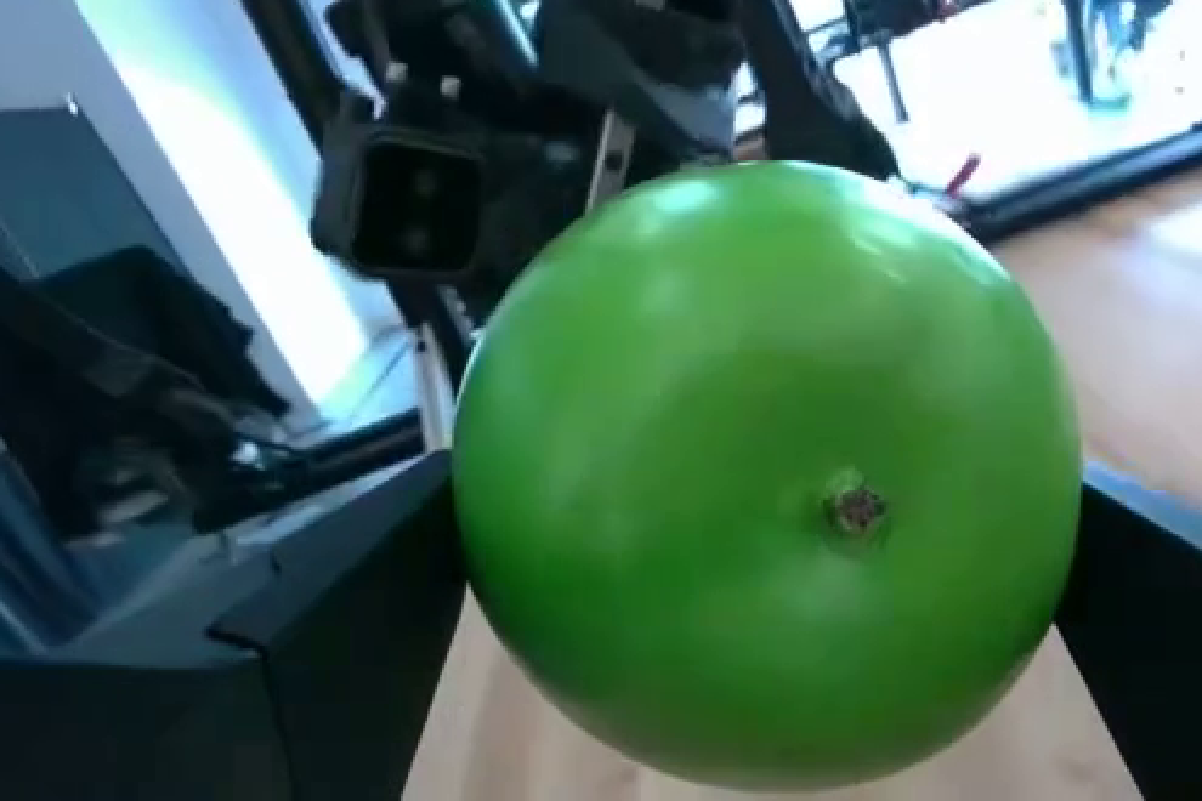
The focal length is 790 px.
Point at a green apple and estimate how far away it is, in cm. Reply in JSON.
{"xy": [761, 498], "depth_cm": 7.5}
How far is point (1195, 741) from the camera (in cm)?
7.7
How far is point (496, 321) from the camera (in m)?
0.087
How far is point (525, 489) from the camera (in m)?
0.078
